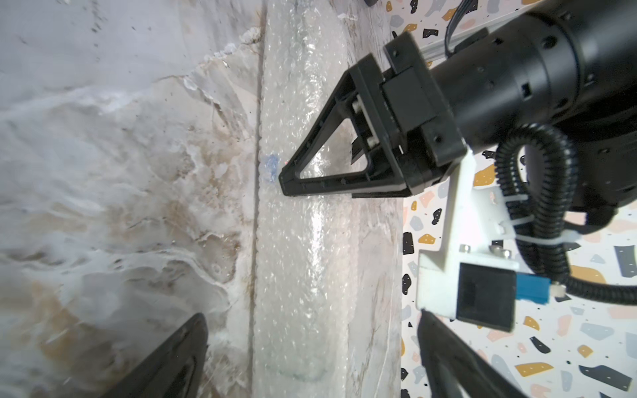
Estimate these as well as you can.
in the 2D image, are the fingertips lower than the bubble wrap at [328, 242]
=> Yes
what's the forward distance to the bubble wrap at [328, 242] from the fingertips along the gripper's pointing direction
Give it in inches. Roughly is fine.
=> Roughly 3 in
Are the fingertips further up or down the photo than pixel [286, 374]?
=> Up
